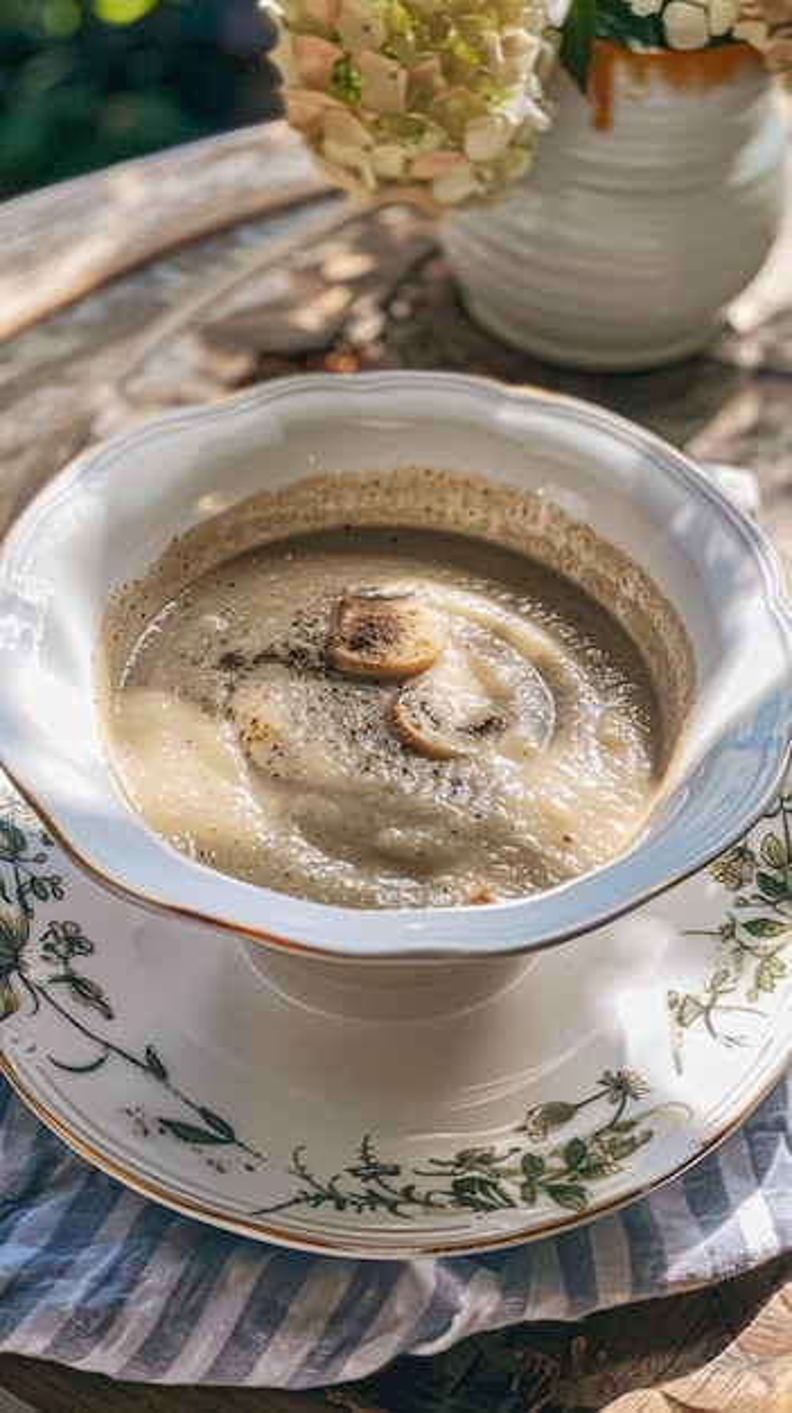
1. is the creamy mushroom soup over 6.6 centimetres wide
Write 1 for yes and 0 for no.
1
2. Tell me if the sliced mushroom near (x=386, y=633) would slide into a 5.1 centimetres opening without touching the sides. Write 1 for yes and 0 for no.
1
